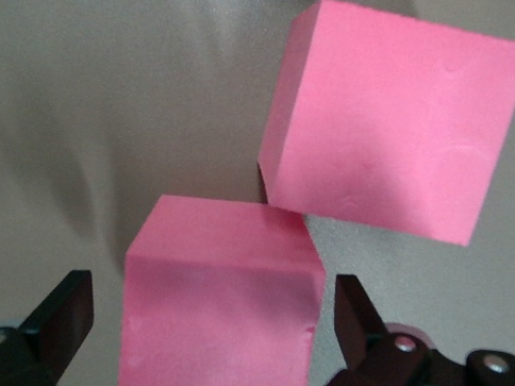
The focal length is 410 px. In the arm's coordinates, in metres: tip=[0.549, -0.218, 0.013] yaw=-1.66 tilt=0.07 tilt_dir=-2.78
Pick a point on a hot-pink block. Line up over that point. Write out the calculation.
Hot-pink block: at (217, 296)
Where the gripper would land: (214, 295)
Offset right in the picture ~ 0.002 m
Offset up in the picture ~ 0.021 m
Picture right, in the arm's axes = (cos(yaw), sin(yaw)) = (cos(-1.66), sin(-1.66)) = (-0.089, -0.996)
Picture up, in the arm's axes = (-sin(yaw), cos(yaw)) = (0.996, -0.089)
Move = offset right * picture right + offset up * picture up = 0.002 * (-0.089, -0.996) + 0.021 * (0.996, -0.089) = (0.021, -0.004) m
Goal = tip + move = (0.549, -0.218) + (0.021, -0.004) = (0.570, -0.222) m
Distance to move = sqrt(0.021**2 + (-0.004)**2) = 0.021 m
Lined up before the move (within 0.02 m)? 0.021 >= 0.02, so no
